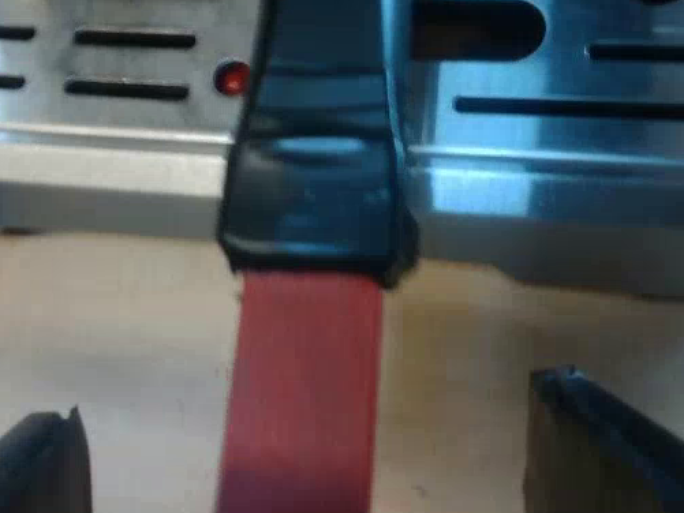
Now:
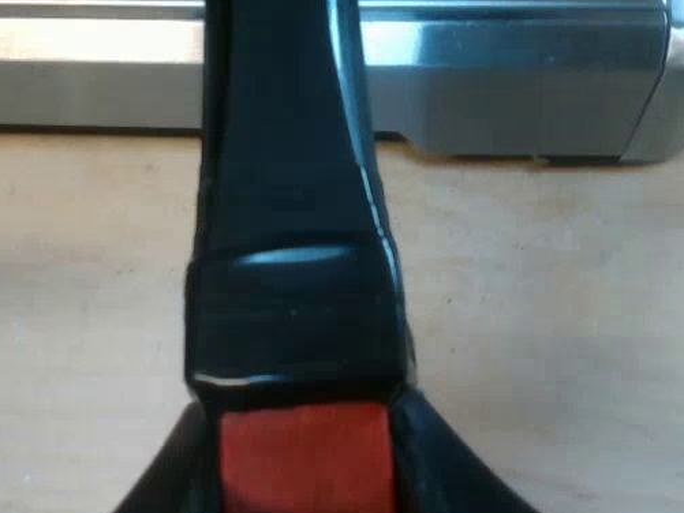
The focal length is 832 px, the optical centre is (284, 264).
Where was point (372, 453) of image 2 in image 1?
moved
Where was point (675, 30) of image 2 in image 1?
out of view
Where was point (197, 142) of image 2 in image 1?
hidden
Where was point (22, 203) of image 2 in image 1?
[127, 295]
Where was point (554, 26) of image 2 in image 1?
[656, 187]
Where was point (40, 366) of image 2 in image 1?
[137, 455]
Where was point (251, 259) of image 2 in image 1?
moved
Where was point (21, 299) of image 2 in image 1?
[123, 388]
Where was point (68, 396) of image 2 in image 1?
[162, 487]
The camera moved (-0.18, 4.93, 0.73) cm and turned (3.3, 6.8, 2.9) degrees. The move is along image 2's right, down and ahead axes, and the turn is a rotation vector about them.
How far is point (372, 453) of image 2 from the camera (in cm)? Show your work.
Match in image 1: it moved, so can't triangulate
Depth ≈ 9.1 cm
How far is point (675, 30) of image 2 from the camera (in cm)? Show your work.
Match in image 1: out of view, so can't triangulate
Depth ≈ 21.0 cm
